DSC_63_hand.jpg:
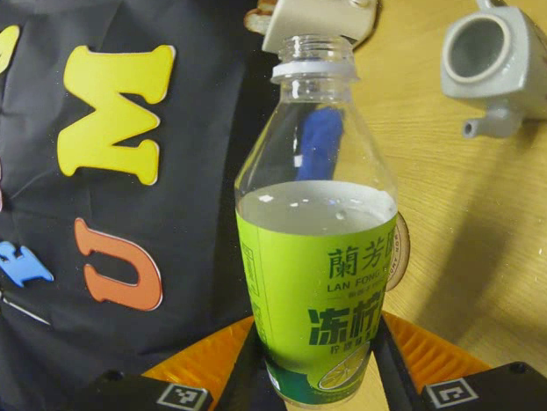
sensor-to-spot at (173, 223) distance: 61.0 centimeters
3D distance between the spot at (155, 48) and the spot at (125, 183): 33.9 centimeters
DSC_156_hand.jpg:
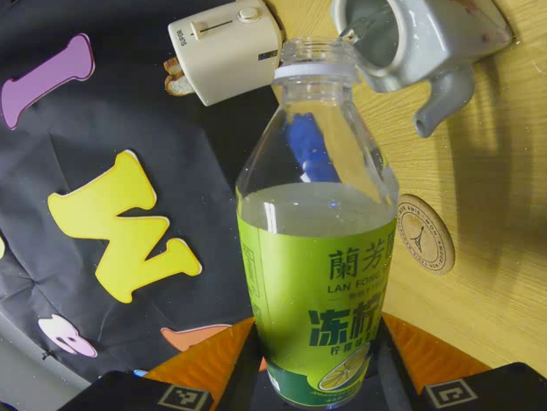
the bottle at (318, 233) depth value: 8.0 centimeters
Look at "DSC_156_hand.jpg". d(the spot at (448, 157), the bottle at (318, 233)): 14.8 centimeters
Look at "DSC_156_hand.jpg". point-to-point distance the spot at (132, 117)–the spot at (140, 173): 12.9 centimeters
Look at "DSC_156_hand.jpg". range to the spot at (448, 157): 16.7 centimeters
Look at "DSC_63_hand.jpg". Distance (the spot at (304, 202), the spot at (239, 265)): 60.9 centimeters
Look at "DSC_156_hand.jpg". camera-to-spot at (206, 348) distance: 10.6 centimeters
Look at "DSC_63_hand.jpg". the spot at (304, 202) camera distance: 8.3 centimeters
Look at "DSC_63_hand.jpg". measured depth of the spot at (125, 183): 57.8 centimeters
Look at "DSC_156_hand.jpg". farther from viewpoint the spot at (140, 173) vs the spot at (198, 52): the spot at (140, 173)
